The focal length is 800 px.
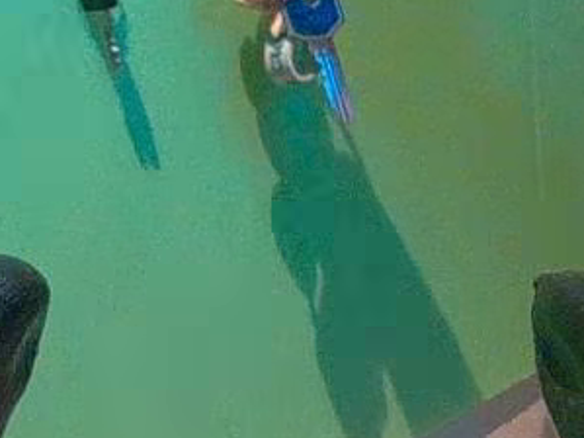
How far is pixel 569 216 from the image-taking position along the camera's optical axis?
0.45 metres

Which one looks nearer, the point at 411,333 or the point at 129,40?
the point at 129,40

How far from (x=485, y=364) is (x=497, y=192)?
0.10 meters

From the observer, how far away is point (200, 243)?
33.2cm

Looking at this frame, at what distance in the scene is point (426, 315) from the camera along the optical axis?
411mm

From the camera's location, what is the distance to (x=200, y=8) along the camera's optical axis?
30.8 cm

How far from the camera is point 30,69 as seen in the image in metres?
0.28

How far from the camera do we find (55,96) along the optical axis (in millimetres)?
286

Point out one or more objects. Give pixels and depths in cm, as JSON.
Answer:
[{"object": "blue key", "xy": [313, 18], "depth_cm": 27.9}]

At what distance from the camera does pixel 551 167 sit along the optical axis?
0.43 m

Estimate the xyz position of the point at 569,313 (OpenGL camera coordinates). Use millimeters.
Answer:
(32, -11, -95)

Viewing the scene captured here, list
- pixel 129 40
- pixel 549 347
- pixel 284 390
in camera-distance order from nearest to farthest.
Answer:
pixel 549 347 → pixel 129 40 → pixel 284 390

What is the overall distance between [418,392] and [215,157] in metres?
0.18

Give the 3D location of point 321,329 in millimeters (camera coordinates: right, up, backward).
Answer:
(13, -52, -377)

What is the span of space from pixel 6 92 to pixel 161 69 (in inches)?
2.36

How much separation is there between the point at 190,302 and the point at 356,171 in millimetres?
96

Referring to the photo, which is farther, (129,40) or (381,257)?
(381,257)

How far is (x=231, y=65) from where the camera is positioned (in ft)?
1.05
